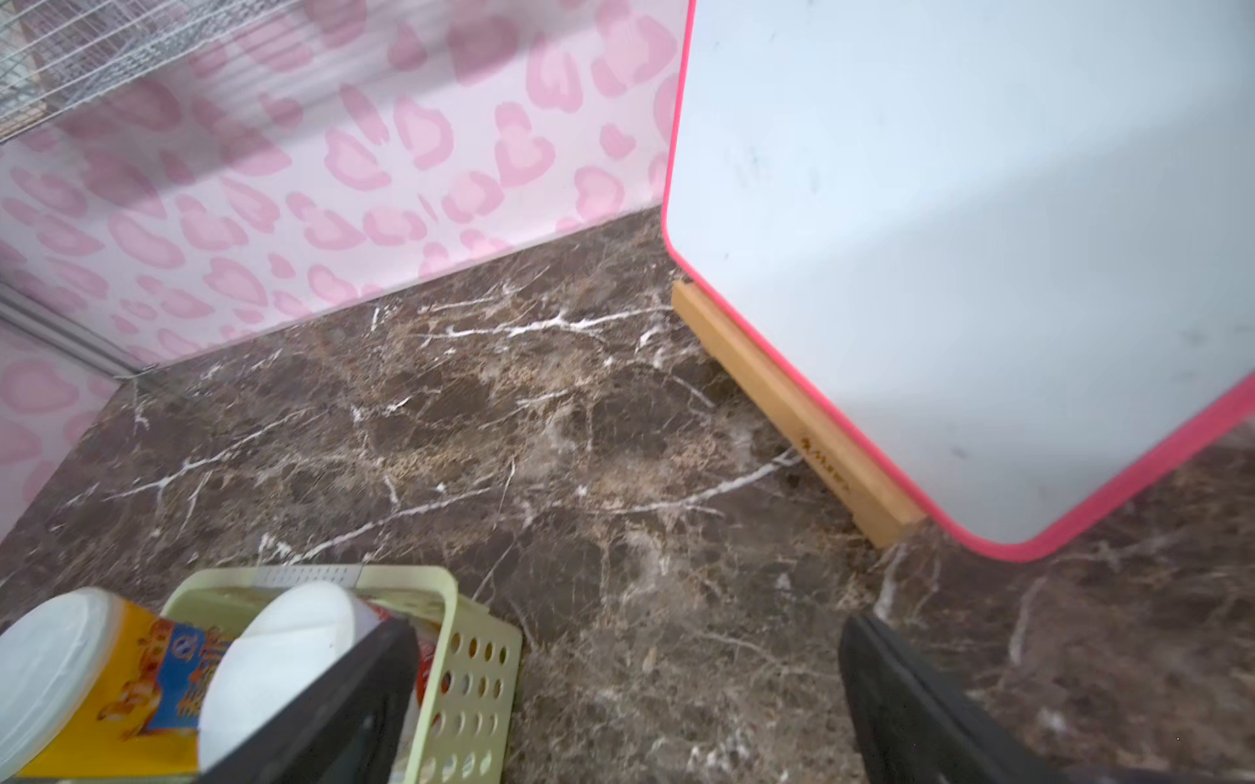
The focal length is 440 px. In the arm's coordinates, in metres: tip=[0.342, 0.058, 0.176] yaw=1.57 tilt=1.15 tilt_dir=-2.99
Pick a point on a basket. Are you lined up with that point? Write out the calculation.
Basket: at (219, 597)
Spot straight below the gripper: (730, 713)
Gap right in the image ≈ -0.294 m
Gap up in the image ≈ 0.054 m
Image right, in the arm's axes = (cos(yaw), sin(yaw)) = (cos(1.57), sin(1.57)) = (0.001, 1.000)
Image up, in the arm's axes = (-sin(yaw), cos(yaw)) = (-1.000, 0.001)
Move = gap right × image right + gap up × image up = -0.294 × (0.001, 1.000) + 0.054 × (-1.000, 0.001) = (-0.054, -0.294) m
Target = tip + move = (0.342, 0.058) + (-0.054, -0.294) = (0.288, -0.236) m
Distance to move = √((-0.054)² + (-0.294)²) = 0.299 m
Lined up (within 0.02 m)? 0.299 ≥ 0.02, so no
